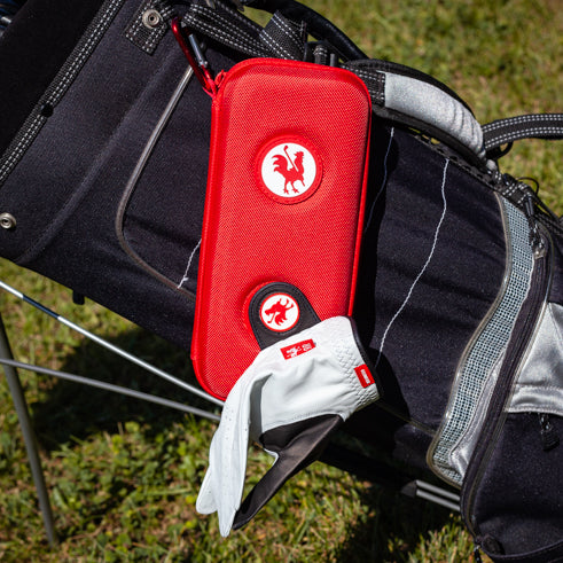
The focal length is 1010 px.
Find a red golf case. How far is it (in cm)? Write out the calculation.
Pixel: (279, 210)
Edge pixels: (224, 396), (311, 63)
Size in pixels = sqrt((311 - 224)^2 + (396 - 63)^2) = 344 px
True size ≈ 24.8 cm
Distance from the camera = focal length * true size / size in pixels = 1010 * 24.8 / 344 = 72.8 cm
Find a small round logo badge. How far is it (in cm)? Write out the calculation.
Pixel: (290, 171)
Edge pixels: (270, 146), (311, 194)
Size in pixels = sqrt((311 - 270)^2 + (194 - 146)^2) = 63 px
True size ≈ 4.5 cm
Distance from the camera = focal length * true size / size in pixels = 1010 * 4.5 / 63 = 72.1 cm
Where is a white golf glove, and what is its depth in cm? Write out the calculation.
Pixel: (283, 415)
Edge pixels: (208, 511), (352, 321)
Size in pixels = sqrt((352 - 208)^2 + (511 - 321)^2) = 238 px
True size ≈ 17.2 cm
Distance from the camera = focal length * true size / size in pixels = 1010 * 17.2 / 238 = 73.0 cm
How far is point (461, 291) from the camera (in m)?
0.807
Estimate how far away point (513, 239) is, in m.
0.832
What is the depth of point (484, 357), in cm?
81.1
